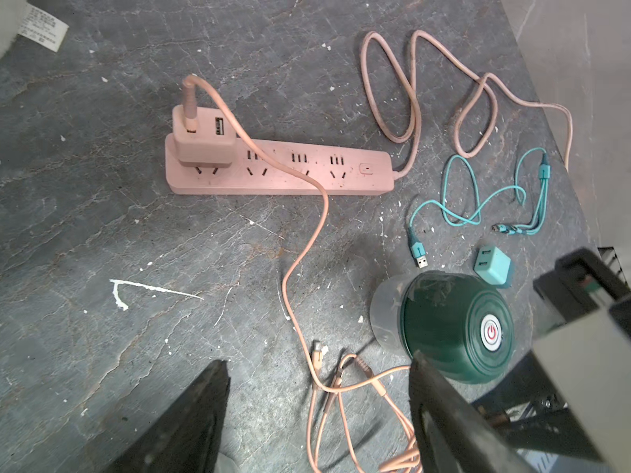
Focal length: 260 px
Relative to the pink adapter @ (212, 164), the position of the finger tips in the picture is lower.
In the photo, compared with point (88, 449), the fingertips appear higher.
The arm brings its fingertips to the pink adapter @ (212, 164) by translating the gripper 0.086 m to the left, 0.032 m up and 0.151 m forward.
